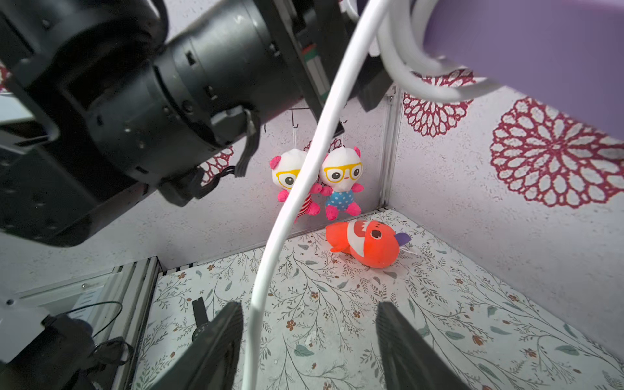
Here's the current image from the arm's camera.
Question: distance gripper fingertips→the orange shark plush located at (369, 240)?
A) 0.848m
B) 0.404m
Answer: B)

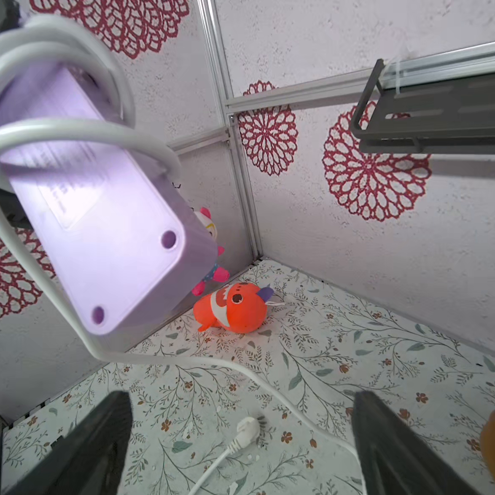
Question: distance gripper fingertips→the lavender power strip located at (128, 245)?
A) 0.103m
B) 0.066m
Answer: B)

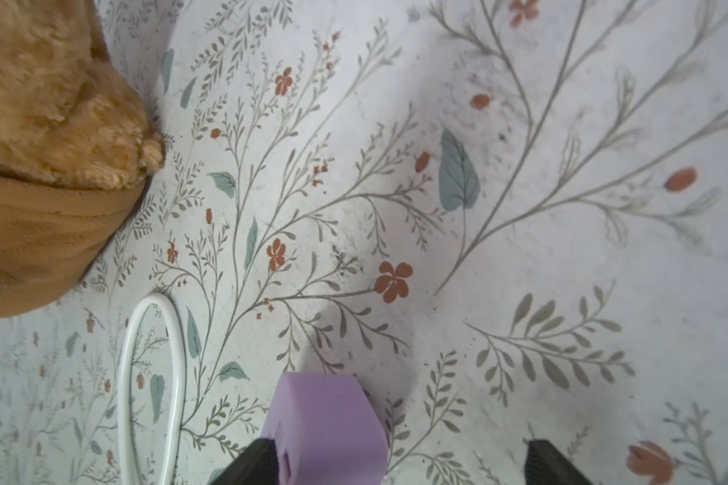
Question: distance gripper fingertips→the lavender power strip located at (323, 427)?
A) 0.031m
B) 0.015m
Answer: A)

